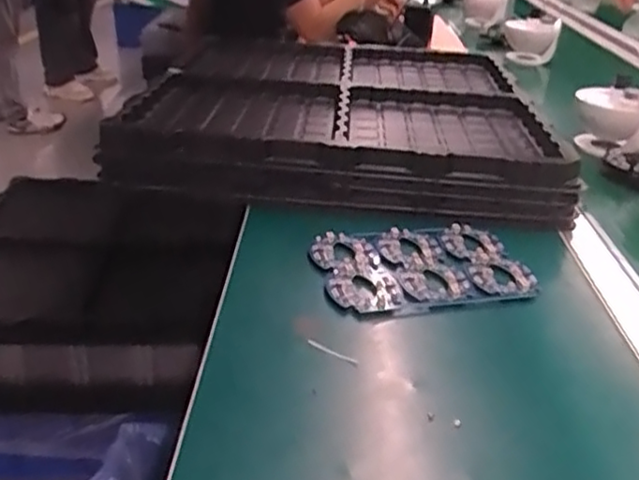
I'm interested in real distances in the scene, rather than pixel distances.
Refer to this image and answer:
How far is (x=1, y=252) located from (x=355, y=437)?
3.237 ft

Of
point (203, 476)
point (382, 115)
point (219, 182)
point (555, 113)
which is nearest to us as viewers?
point (203, 476)

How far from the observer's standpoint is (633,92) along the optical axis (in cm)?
97.1

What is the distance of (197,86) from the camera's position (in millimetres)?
971

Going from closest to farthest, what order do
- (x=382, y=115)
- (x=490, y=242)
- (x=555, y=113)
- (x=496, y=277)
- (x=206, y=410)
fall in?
(x=206, y=410) < (x=496, y=277) < (x=490, y=242) < (x=382, y=115) < (x=555, y=113)

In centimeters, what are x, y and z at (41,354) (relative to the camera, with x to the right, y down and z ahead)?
(-42.9, 17.7, 101.6)

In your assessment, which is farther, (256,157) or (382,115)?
(382,115)

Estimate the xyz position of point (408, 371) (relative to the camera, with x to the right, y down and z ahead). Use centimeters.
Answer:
(6.9, 10.1, 50.4)

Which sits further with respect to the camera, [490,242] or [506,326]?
[490,242]

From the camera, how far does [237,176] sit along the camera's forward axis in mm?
801

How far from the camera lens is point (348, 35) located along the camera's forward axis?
1.518 m

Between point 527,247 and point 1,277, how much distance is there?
95.4 centimetres

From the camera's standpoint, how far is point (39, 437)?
4.001 ft

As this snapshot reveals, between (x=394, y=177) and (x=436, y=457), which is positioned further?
(x=394, y=177)

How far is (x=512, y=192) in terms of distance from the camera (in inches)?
28.85

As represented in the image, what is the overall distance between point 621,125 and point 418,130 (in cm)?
31.5

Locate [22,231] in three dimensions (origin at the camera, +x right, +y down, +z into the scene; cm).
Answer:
(-60.9, -1.8, 134.5)

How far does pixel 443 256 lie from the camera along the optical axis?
0.664 metres

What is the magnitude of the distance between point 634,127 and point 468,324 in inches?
22.40

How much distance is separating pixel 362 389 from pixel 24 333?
2.303 feet

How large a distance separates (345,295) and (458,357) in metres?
0.116

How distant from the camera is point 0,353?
101.0 centimetres

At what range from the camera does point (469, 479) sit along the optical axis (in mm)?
415
